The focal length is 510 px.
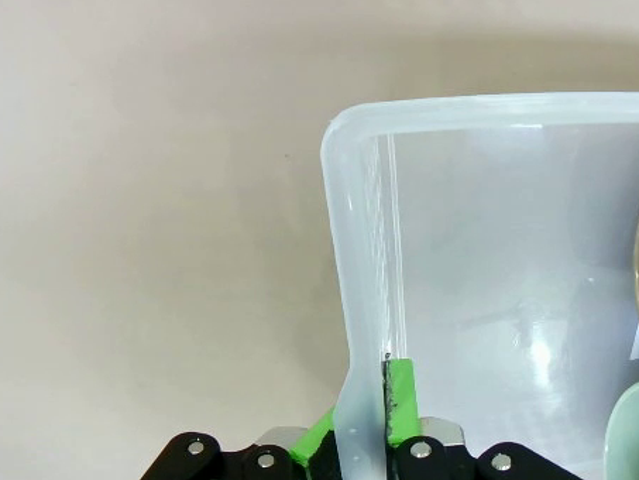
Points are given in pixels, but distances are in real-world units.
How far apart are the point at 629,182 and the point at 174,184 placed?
19.1 centimetres

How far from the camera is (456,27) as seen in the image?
16.8 cm

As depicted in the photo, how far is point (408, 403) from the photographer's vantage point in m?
0.119

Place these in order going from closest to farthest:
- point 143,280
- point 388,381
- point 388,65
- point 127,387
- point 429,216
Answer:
point 388,381 → point 388,65 → point 429,216 → point 143,280 → point 127,387

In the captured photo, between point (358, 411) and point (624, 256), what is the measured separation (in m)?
0.146

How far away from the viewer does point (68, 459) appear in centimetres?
31.0

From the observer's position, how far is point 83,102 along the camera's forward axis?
0.205 metres

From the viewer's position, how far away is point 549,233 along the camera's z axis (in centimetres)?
19.0

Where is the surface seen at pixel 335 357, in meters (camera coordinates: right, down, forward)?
(0.007, 0.054, 0.232)

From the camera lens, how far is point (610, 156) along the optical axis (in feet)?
0.587

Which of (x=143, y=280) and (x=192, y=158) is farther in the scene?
(x=143, y=280)

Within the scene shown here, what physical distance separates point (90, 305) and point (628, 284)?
263 mm

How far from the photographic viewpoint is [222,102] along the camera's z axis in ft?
0.637

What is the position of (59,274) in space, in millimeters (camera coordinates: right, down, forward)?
(-137, 18, 245)

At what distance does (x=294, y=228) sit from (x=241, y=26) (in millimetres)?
83

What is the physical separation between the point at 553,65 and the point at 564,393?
15.6cm

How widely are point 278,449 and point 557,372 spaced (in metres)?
0.168

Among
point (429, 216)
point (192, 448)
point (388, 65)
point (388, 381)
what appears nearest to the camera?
point (192, 448)

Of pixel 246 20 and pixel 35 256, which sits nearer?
pixel 246 20

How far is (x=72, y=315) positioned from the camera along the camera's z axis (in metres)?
0.255

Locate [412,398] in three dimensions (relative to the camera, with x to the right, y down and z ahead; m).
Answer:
(0.023, 0.039, 0.121)

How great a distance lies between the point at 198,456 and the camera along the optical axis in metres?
0.102
